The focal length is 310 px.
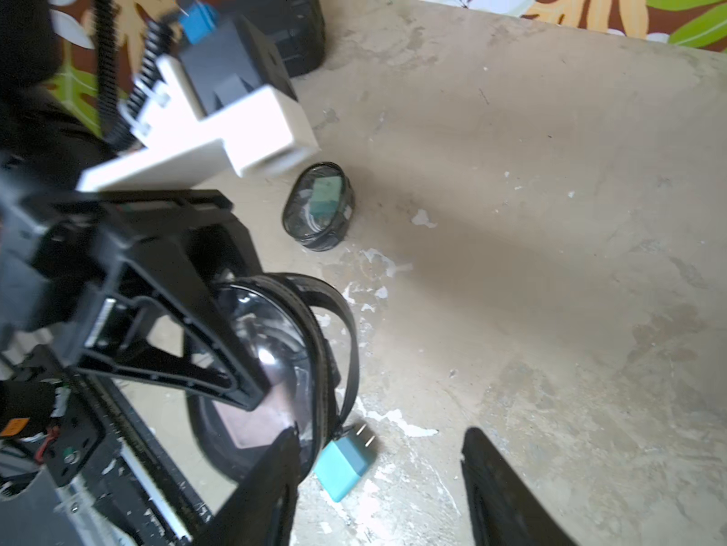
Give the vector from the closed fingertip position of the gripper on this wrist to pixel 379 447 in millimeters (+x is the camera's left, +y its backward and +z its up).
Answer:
(-11, -208, -110)

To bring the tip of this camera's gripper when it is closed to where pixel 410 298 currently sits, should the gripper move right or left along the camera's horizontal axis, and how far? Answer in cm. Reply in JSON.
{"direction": "right", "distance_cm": 4.8}

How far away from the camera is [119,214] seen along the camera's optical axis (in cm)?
12.7

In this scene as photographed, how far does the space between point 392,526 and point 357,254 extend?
260 millimetres

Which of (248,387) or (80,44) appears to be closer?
(248,387)

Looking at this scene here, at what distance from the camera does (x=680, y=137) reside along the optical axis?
312mm

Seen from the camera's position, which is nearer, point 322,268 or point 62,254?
point 62,254

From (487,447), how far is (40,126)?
0.216 metres

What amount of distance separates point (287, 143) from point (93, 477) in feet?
1.588

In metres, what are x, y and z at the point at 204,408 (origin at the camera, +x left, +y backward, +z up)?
(0.082, -0.164, -0.066)

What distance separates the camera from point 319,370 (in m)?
0.134

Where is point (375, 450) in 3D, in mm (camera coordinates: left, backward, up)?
(-14, -303, -163)

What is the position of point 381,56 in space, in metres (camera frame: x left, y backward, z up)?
(-0.031, -0.482, 0.319)

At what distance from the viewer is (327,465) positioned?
0.288 m

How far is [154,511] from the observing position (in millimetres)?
353

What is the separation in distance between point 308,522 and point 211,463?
7.51 inches

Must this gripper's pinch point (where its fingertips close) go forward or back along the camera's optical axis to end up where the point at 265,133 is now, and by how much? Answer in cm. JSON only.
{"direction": "forward", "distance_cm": 2.2}

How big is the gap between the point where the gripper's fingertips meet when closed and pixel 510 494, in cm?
4.0

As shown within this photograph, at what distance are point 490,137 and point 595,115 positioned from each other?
11.9 cm

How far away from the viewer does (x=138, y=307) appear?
0.138 metres

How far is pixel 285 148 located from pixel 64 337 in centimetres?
12.2

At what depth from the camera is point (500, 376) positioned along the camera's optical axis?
291 millimetres

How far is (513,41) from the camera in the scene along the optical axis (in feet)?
1.372

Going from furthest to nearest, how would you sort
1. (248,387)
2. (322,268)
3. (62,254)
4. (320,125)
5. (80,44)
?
1. (80,44)
2. (320,125)
3. (322,268)
4. (248,387)
5. (62,254)

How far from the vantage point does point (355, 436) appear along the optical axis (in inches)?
11.85

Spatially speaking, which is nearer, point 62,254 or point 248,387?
point 62,254

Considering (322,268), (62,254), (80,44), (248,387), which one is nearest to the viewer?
(62,254)
